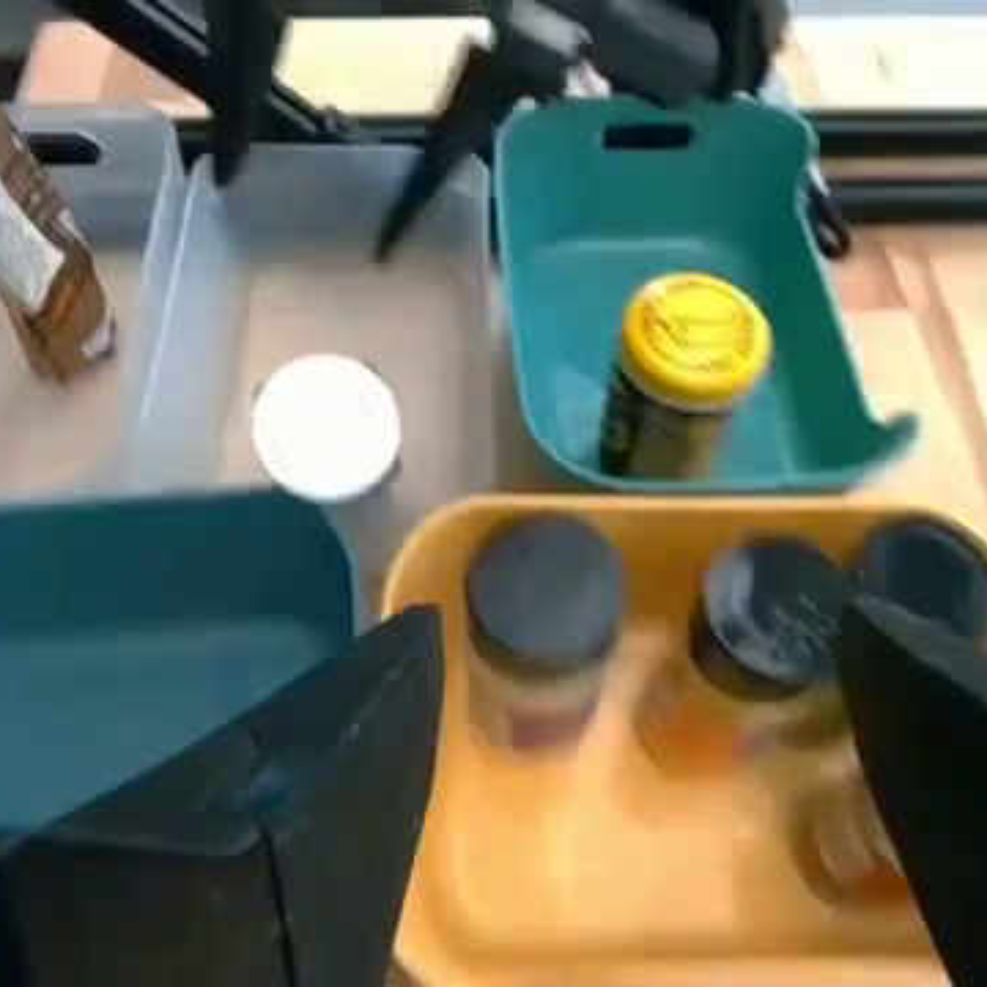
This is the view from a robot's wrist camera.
In the wrist view, the vertical jog that puts the tool tip in line with the brown packet is 29 mm up.
Measured along the approach axis, the fingertips are short of the yellow-capped jar by 193 mm.
The along-axis distance from the fingertips to the brown packet works out to 254 mm.
Relative to my fingers, the yellow-capped jar is on my right.
Measured left/right from the fingertips, the brown packet sits 217 mm left.
